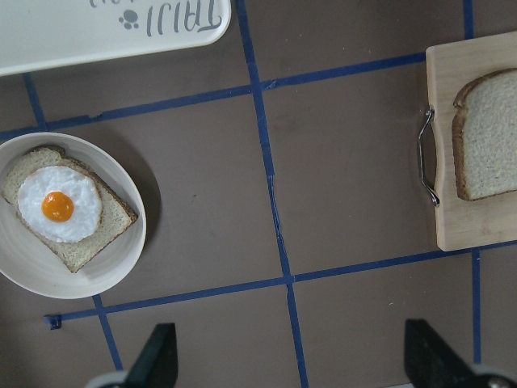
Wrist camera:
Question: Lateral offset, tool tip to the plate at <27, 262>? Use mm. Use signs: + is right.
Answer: -296

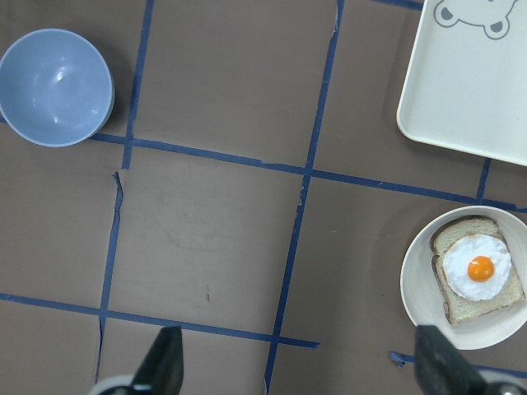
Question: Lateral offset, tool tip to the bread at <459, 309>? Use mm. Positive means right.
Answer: +248

